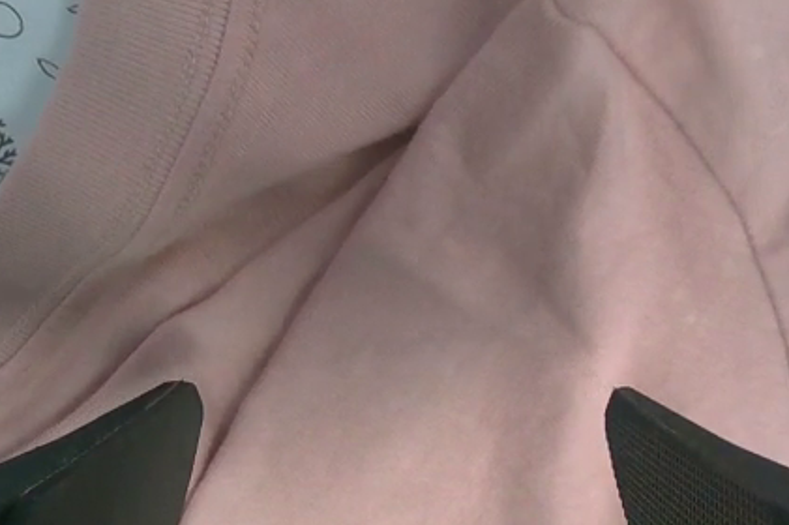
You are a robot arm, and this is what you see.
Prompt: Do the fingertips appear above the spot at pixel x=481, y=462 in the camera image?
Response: yes

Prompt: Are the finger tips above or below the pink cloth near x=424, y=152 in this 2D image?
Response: below

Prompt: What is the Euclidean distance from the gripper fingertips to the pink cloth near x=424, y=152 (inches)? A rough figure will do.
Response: 2 in

